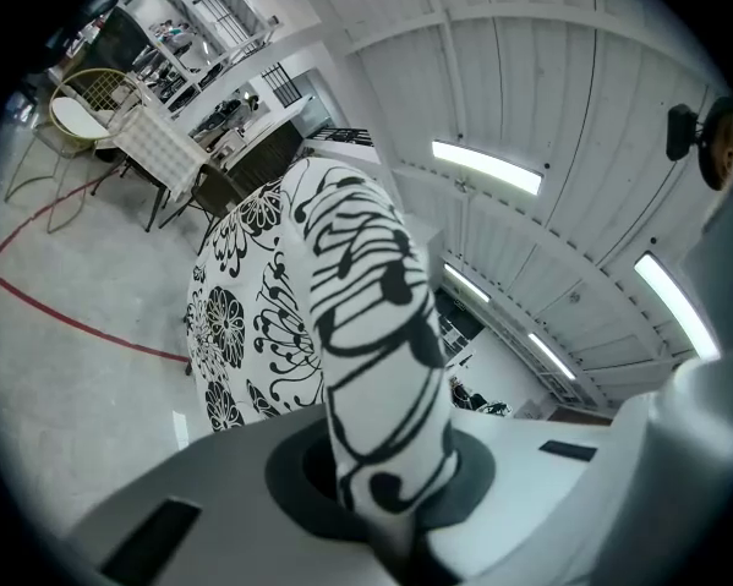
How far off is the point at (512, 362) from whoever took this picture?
about 400.6 cm
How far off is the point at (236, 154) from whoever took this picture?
about 278.9 cm
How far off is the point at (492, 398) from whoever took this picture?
about 387.7 cm
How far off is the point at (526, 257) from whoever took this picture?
about 206.7 cm
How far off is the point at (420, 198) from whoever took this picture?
about 330.9 cm
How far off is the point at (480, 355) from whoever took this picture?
about 444.8 cm
